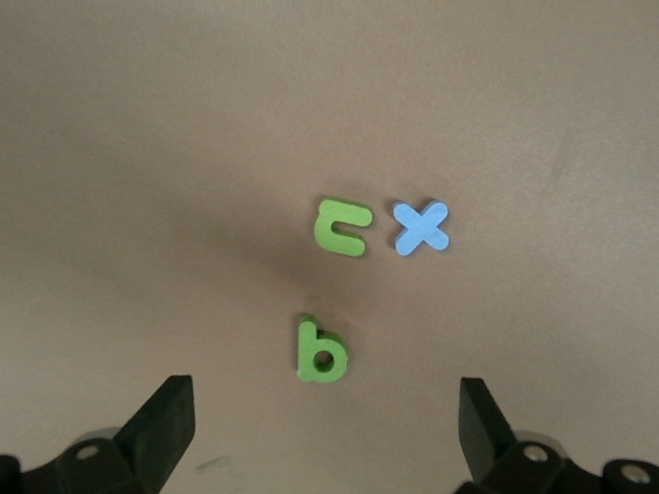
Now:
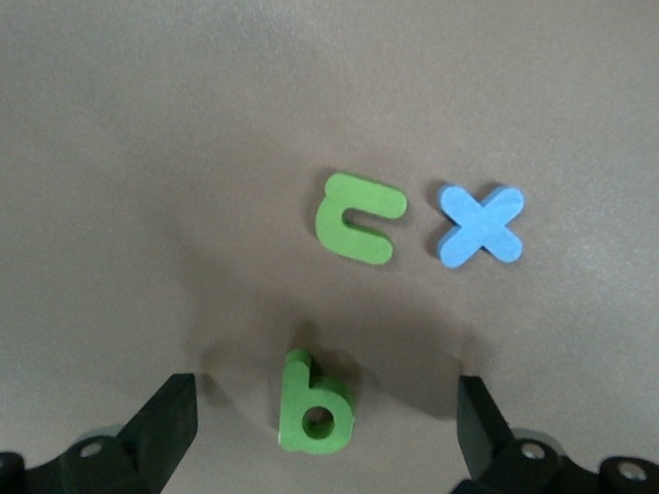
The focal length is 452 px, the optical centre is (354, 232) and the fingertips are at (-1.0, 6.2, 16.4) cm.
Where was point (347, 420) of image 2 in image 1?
[343, 359]
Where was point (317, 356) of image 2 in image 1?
[320, 316]
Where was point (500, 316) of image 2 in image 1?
[440, 285]
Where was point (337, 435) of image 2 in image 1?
[337, 369]
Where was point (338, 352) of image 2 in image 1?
[334, 313]
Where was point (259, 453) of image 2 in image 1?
[285, 385]
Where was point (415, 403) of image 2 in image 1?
[389, 346]
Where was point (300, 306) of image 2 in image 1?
[306, 284]
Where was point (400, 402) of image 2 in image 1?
[378, 346]
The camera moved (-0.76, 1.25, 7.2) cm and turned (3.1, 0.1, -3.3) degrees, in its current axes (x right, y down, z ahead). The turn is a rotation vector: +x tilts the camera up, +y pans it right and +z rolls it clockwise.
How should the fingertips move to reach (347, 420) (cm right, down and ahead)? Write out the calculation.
Match in image 1: (343, 359)
Lens distortion: small
With the camera's turn undone = (343, 359) rotated by (-3.1, -0.1, 3.3) degrees = (334, 385)
Shift in y = 385 - 420 = -35 px
Pixels from centre = 385 - 232 = 153 px
Depth = (focal length * move down - pixels from centre * move ahead) / shift = (452 * 1.25 - 153 * 7.2) / (-35) = (565 - 1101.6) / (-35) = -536.6 / (-35) = 15.3 cm
Right of the camera = (x - centre x) * depth / focal length = (347 - 354) * 15.3 / 452 = -0.2 cm
Down from the camera = (y - centre y) * depth / focal length = (420 - 232) * 15.3 / 452 = 6.4 cm
Offset = (right, down, depth) - fingertips = (-0.2, 6.4, 15.3) - (-1.0, 6.2, 16.4) = (0.8, 0.2, -1.1) cm
Between the fingers? yes
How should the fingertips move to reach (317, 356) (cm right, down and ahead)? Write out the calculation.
Match in image 1: (320, 316)
Lens distortion: small, but the parallax is too slight for a reliable depth
Depth ~ 14.8 cm
Right of the camera = (x - centre x) * depth / focal length = (317 - 354) * 14.8 / 452 = -1.2 cm
Down from the camera = (y - centre y) * depth / focal length = (356 - 232) * 14.8 / 452 = 4.1 cm
Offset = (right, down, depth) - fingertips = (-1.2, 4.1, 14.8) - (-1.0, 6.2, 16.4) = (-0.2, -2.1, -1.6) cm
Between the fingers? no
